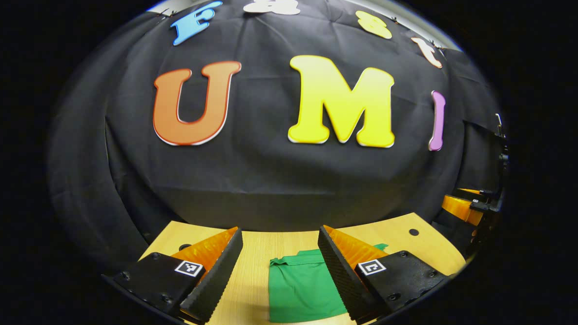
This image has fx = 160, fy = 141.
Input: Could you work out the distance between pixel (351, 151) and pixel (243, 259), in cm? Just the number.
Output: 46.7
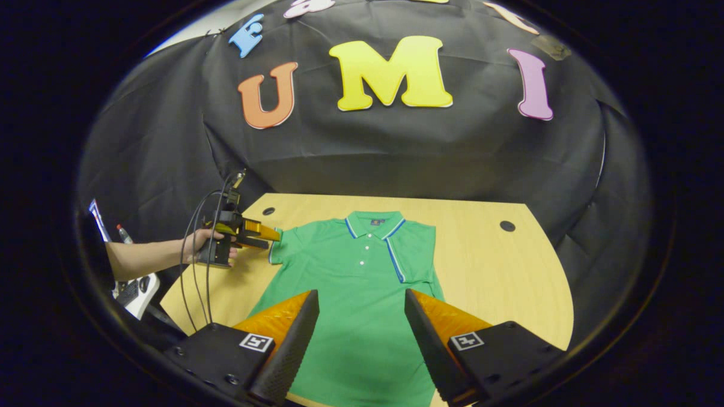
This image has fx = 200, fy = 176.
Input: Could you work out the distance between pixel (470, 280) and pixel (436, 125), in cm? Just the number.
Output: 48.6
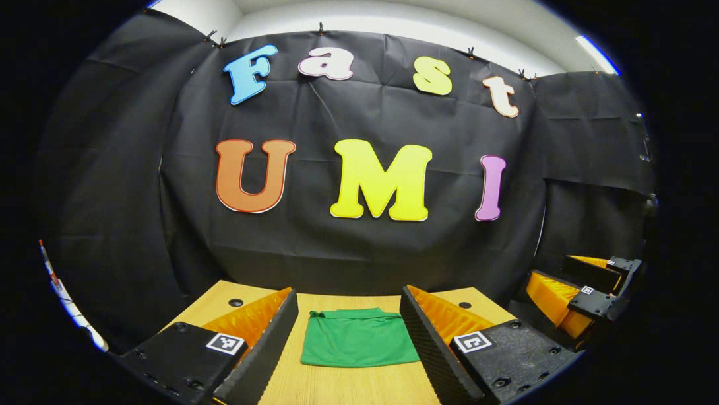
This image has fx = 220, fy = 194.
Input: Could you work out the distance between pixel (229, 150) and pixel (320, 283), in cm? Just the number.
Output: 65.3
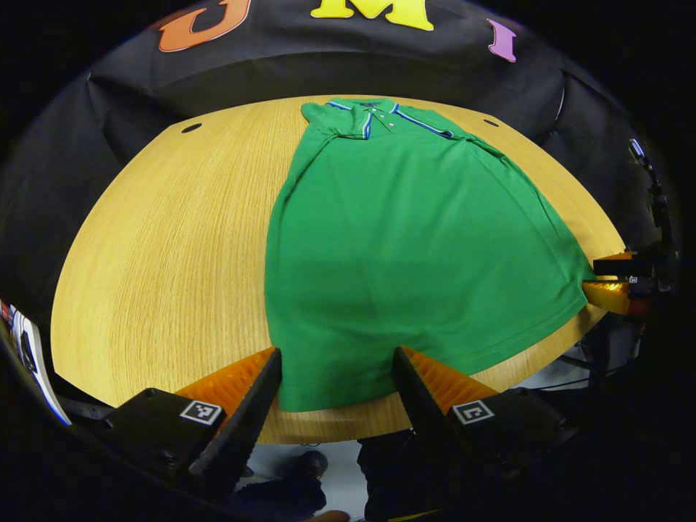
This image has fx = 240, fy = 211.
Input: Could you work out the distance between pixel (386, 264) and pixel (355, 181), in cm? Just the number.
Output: 11.1
